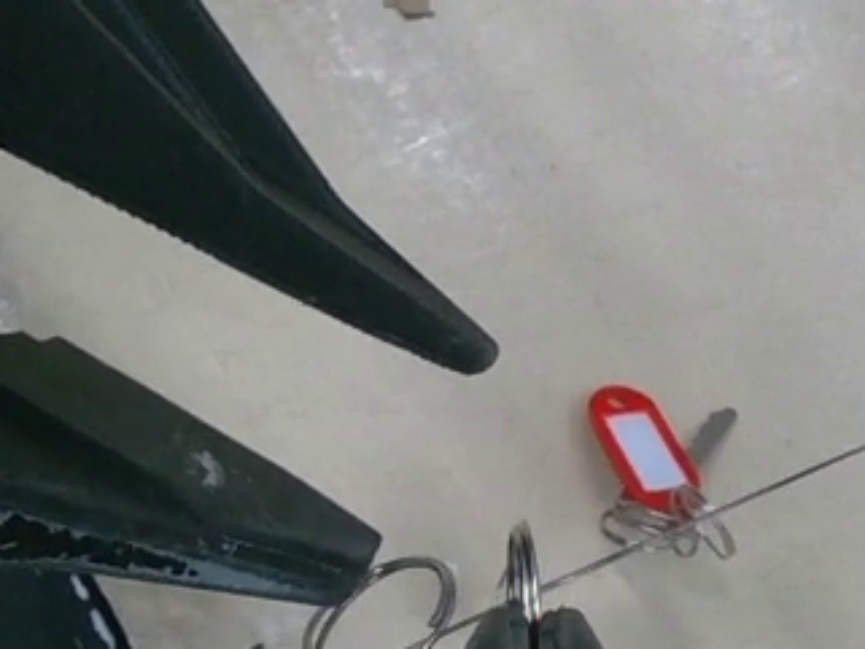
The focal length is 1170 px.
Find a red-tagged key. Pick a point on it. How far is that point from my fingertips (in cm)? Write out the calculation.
Where the fingertips would meet: pixel (537, 578), depth ~ 14.8 cm
Red-tagged key: pixel (645, 451), depth ~ 34.4 cm
Ahead = object depth - fingertip depth = 34.4 - 14.8 = 19.6 cm
Right of the fingertips ~ 2.9 cm
Down from the fingertips ~ -0.3 cm
Total distance = sqrt(ahead**2 + right**2 + down**2) = sqrt(19.6**2 + 2.9**2 + (-0.3)**2) = 19.8 cm
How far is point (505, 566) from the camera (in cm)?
35.5
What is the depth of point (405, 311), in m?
0.132
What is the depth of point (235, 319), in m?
0.363
